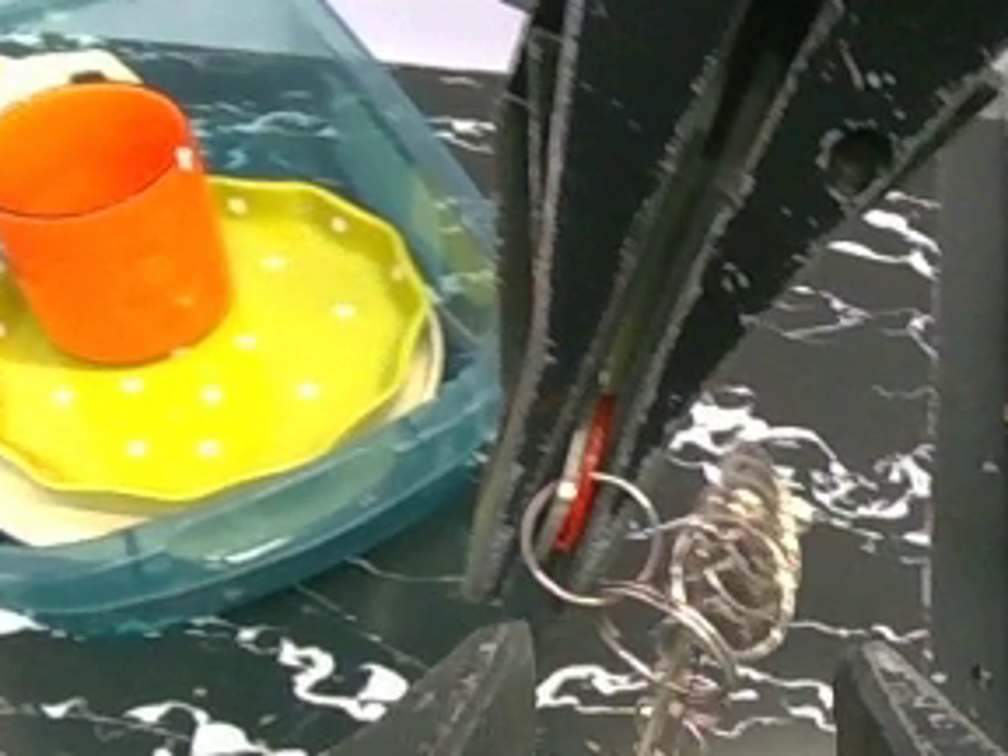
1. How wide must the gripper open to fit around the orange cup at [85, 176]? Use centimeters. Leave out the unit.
8.4
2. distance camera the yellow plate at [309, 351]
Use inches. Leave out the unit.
23.1
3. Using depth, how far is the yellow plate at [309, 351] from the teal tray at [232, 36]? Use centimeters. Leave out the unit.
21.8
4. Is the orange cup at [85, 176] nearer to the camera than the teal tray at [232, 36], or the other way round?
orange cup
